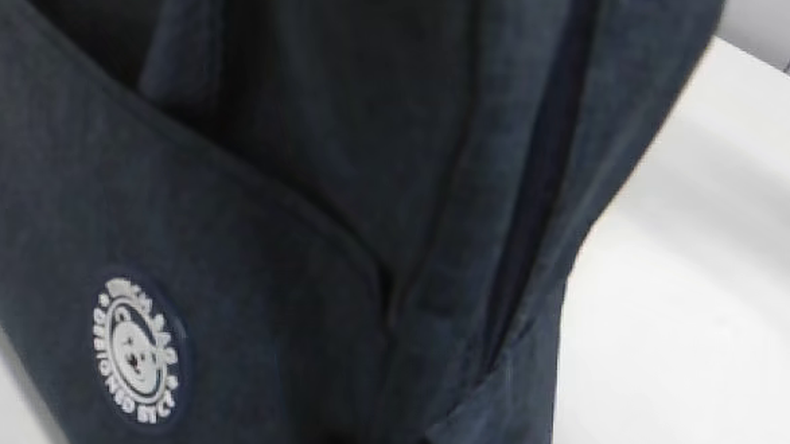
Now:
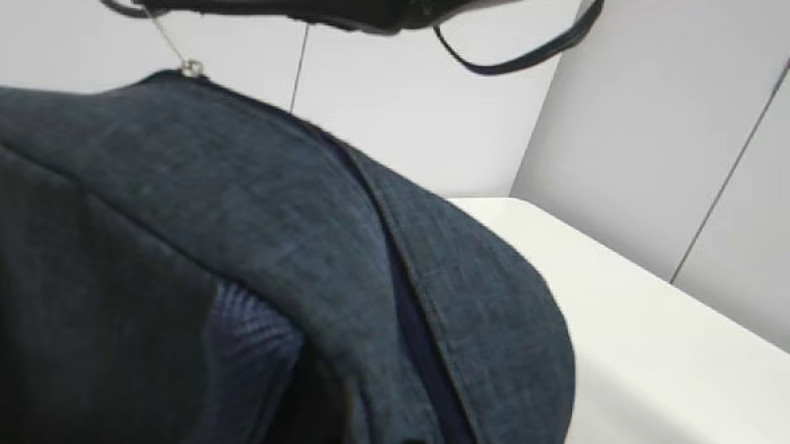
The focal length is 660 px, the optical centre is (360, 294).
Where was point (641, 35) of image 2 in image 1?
out of view
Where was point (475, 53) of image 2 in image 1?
out of view
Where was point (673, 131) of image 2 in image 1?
out of view
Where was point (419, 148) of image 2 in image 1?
out of view
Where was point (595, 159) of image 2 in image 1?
out of view
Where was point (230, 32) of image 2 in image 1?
out of view
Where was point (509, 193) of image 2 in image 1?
out of view
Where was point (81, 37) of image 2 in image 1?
out of view
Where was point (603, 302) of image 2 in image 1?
[718, 95]
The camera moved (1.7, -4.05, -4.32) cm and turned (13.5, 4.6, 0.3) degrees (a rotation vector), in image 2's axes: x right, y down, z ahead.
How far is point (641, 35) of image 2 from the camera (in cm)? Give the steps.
Same point in image 1: out of view, so can't triangulate
Depth by eye ≈ 77.0 cm
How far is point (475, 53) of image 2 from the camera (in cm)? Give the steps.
Same point in image 1: out of view, so can't triangulate
Depth by eye ≈ 76.5 cm
